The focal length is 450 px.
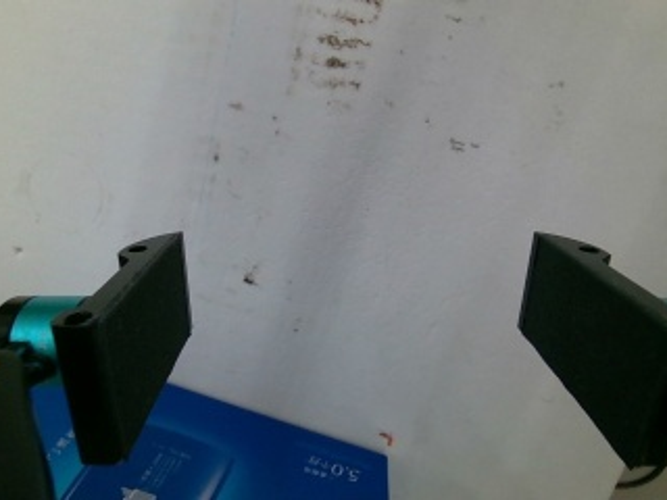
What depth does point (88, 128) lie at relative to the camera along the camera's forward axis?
0.263m

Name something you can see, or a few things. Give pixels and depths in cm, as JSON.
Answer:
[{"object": "blue box", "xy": [230, 459], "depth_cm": 25.1}]

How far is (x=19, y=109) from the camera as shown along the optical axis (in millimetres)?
264

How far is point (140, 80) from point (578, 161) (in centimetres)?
25.0

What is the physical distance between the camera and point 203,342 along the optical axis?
287 mm

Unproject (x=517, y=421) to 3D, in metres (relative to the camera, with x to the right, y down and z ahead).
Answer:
(0.114, 0.107, 0.284)

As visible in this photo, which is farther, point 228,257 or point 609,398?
point 228,257

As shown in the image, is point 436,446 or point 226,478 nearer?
point 226,478

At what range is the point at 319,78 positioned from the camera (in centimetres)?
24.9

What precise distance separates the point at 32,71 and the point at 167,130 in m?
0.089

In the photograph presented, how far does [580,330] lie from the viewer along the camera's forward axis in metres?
0.088

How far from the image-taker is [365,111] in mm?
251

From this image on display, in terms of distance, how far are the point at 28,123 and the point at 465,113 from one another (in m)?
0.259

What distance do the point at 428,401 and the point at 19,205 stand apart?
0.940 ft

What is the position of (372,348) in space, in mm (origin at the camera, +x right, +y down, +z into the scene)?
(23, 61, 280)

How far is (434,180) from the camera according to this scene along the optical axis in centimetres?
25.6

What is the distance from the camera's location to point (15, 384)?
59mm
